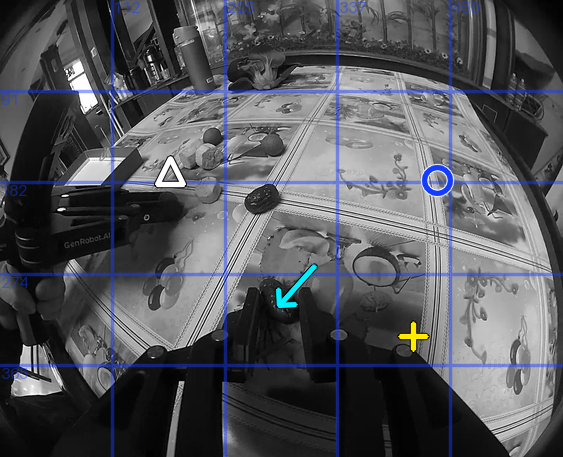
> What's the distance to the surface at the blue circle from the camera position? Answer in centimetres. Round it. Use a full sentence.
Relative to the camera, the surface at the blue circle sits at a depth of 17 cm.
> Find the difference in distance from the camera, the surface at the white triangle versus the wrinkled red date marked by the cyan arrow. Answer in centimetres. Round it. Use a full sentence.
The depth offset of the surface at the white triangle relative to the wrinkled red date marked by the cyan arrow is 13 cm.
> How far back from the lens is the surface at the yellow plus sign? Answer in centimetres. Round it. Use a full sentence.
The distance from the camera to the surface at the yellow plus sign is 10 cm.
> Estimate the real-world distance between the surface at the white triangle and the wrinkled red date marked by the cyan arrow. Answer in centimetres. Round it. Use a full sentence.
Measured in 3D, the distance from the surface at the white triangle to the wrinkled red date marked by the cyan arrow is 22 cm.
